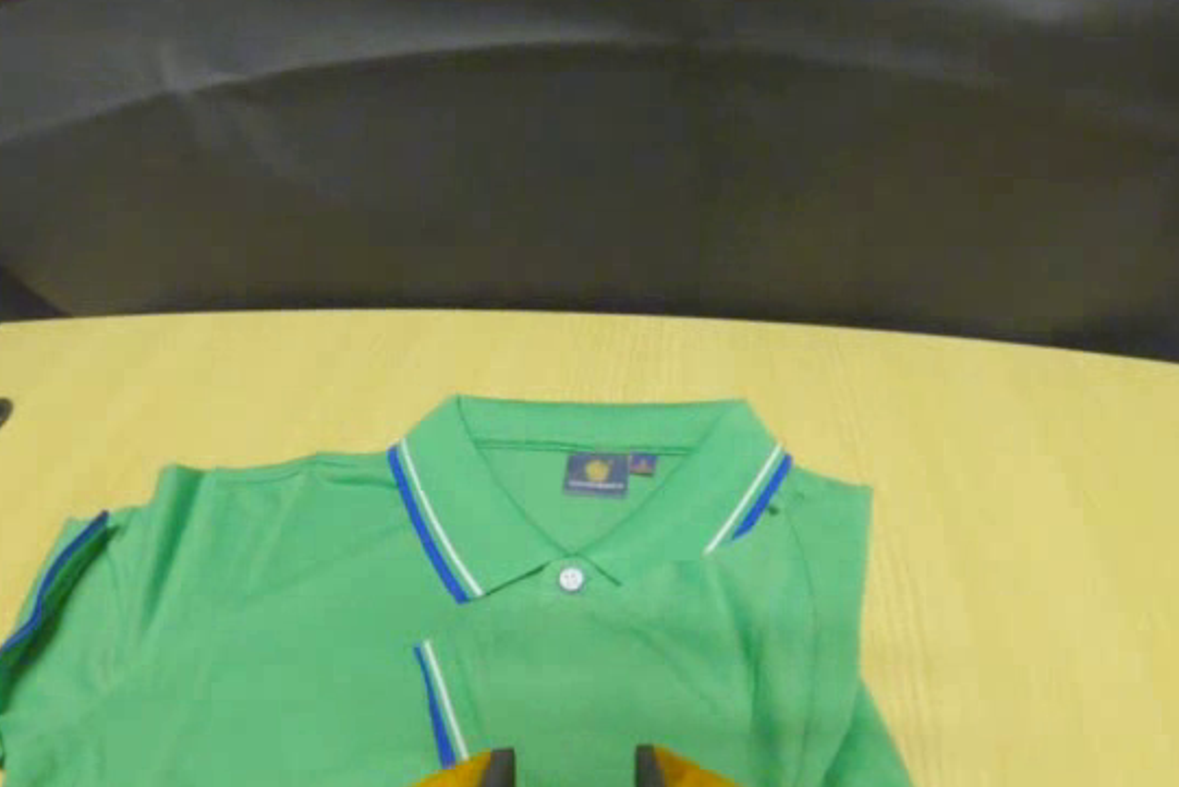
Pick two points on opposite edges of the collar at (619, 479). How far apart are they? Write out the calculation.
True size ≈ 17.8 cm
Edge pixels: (405, 504), (788, 460)
Apparent size = sqrt((788 - 405)^2 + (504 - 460)^2) = 386 px
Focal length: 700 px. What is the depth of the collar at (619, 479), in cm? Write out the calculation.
Distance from the camera = focal length * true size / apparent size = 700 * 17.8 / 386 = 32.3 cm
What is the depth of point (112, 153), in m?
0.37
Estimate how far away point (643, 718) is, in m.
0.22
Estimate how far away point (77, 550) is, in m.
0.26
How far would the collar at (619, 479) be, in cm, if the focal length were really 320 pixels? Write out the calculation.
Distance from the camera = focal length * true size / apparent size = 320 * 17.8 / 386 = 14.8 cm
